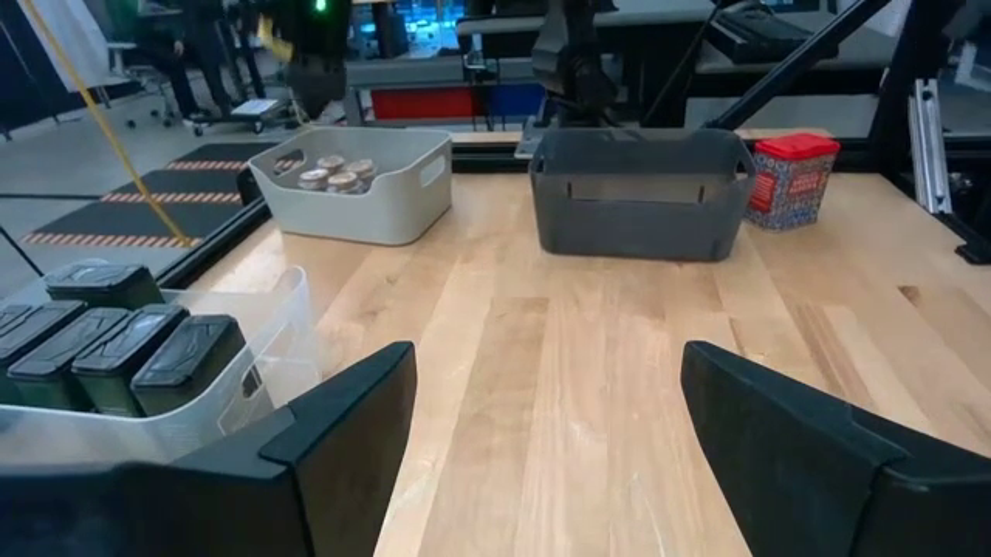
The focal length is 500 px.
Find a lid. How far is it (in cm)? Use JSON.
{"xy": [799, 146], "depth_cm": 46.6}
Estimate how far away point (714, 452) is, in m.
0.092
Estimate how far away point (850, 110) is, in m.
0.850
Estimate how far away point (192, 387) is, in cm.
24.6
